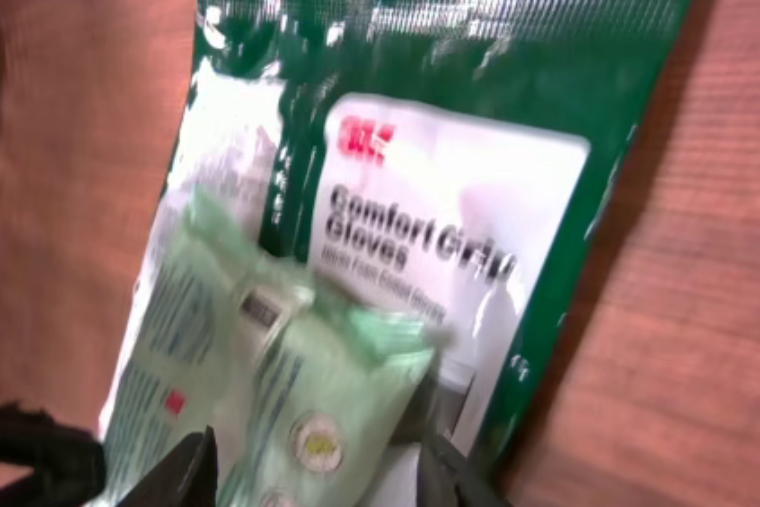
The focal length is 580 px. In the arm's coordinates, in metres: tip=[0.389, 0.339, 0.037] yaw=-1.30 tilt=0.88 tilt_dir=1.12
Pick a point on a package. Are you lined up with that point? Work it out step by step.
Package: at (268, 362)
Spot straight below the gripper: (405, 436)
Gap right in the picture ≈ -0.031 m
Gap up in the picture ≈ 0.013 m
Picture right, in the arm's axes = (cos(yaw), sin(yaw)) = (cos(-1.30), sin(-1.30)) = (0.267, -0.964)
Picture up, in the arm's axes = (-sin(yaw), cos(yaw)) = (0.964, 0.267)
Move = gap right × picture right + gap up × picture up = -0.031 × (0.267, -0.964) + 0.013 × (0.964, 0.267) = (0.004, 0.033) m
Target = tip + move = (0.389, 0.339) + (0.004, 0.033) = (0.393, 0.372) m
Length of the move = √(0.004² + 0.033²) = 0.033 m
Lined up (within 0.02 m)? 0.033 ≥ 0.02, so no
